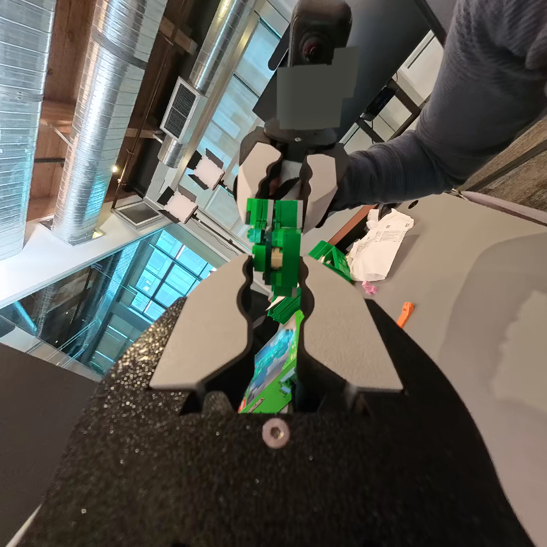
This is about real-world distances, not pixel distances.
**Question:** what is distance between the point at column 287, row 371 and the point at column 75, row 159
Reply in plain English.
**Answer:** Close to 294.8 centimetres.

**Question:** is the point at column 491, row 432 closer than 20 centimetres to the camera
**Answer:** nope

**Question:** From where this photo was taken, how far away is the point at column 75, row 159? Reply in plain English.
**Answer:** Somewhere near 226.1 centimetres.

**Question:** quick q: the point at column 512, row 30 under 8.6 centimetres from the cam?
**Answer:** nope

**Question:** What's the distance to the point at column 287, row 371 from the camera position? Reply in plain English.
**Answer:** Its depth is about 56.7 centimetres.

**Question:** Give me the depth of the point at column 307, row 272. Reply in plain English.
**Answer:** Its depth is about 11.2 centimetres.

